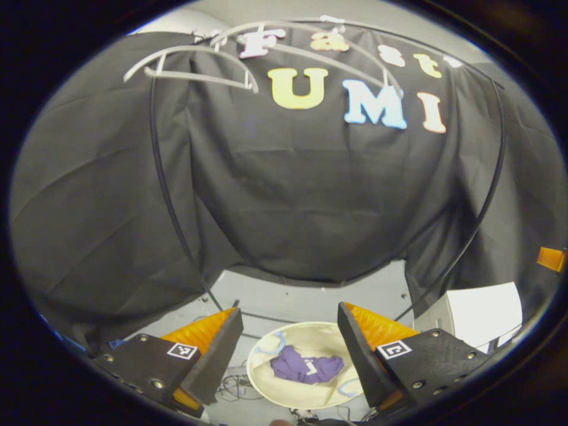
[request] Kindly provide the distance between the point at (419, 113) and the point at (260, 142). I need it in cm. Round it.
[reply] Straight line: 93 cm.
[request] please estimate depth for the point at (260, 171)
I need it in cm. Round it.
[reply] Estimated at 95 cm.
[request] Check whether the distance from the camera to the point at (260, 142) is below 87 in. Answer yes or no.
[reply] Yes
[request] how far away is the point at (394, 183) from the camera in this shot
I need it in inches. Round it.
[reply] Somewhere near 35 in.
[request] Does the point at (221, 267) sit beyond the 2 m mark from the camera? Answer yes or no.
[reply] No
